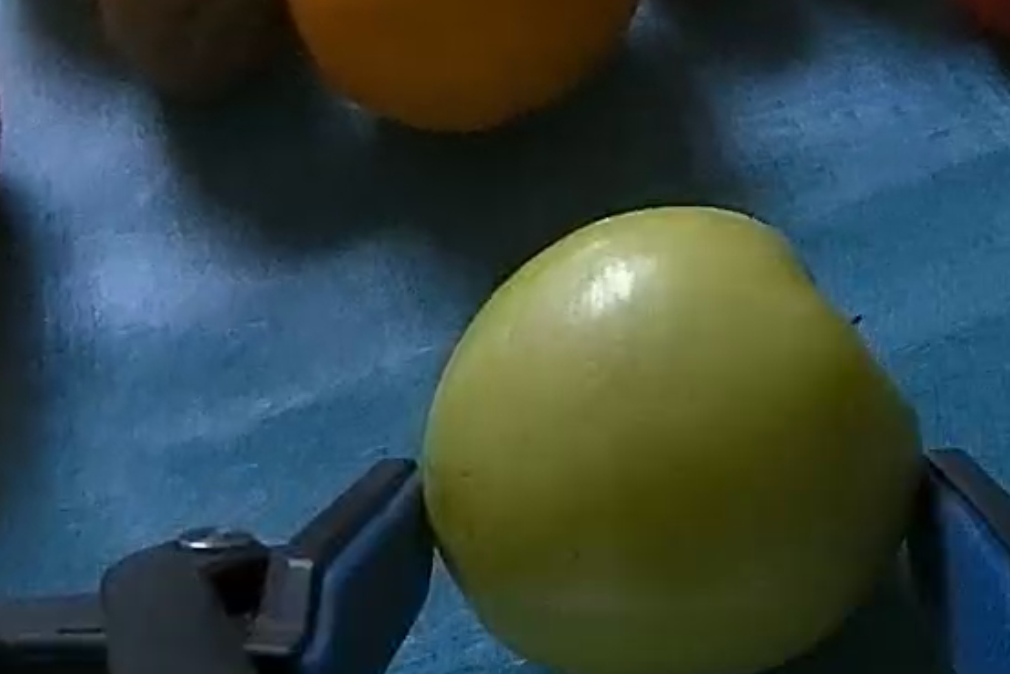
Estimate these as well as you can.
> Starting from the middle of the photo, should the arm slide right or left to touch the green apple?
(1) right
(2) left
(1)
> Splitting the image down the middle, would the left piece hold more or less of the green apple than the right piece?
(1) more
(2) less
(2)
